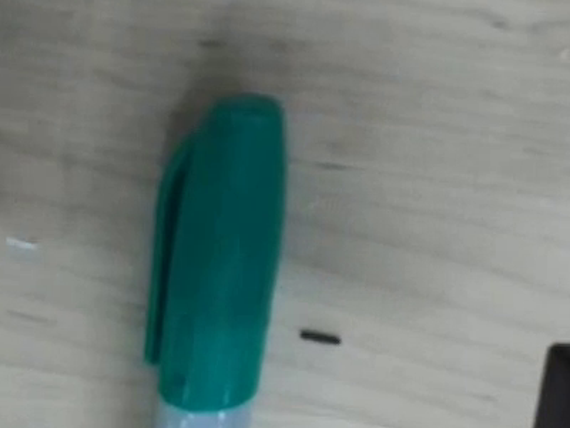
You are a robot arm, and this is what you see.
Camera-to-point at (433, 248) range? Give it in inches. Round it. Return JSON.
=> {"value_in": 8}
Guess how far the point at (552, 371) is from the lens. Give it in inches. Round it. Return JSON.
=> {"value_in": 7}
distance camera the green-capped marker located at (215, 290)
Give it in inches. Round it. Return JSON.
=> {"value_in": 7}
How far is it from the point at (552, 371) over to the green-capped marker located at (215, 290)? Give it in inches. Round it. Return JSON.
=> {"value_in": 2}
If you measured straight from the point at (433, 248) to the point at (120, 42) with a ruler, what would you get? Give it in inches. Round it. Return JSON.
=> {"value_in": 3}
